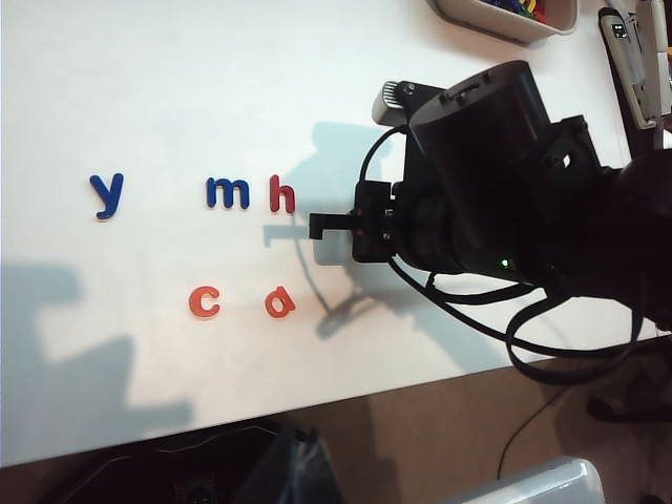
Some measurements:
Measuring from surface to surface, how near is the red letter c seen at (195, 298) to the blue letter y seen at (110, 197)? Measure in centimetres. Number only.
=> 8.0
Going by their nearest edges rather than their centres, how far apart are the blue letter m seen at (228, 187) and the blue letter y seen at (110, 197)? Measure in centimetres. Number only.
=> 6.0
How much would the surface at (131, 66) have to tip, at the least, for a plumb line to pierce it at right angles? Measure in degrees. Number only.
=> 0
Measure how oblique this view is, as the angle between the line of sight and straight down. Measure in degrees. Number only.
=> 26
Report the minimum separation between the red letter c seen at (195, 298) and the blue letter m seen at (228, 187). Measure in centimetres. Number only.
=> 6.4
